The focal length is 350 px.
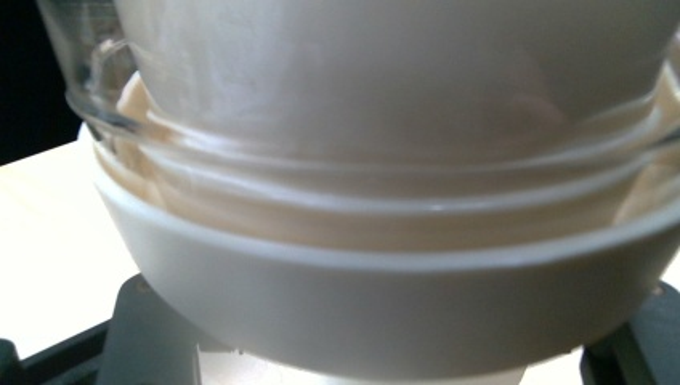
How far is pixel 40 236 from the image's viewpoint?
1.183ft

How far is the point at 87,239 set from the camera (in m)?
0.359

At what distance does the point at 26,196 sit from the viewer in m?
0.428

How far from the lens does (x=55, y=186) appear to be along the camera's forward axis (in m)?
0.453

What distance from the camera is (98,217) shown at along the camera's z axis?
0.397m

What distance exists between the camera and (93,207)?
415 millimetres

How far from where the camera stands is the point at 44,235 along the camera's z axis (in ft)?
1.190

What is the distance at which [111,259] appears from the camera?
33.5 centimetres

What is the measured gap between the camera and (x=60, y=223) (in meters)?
0.381
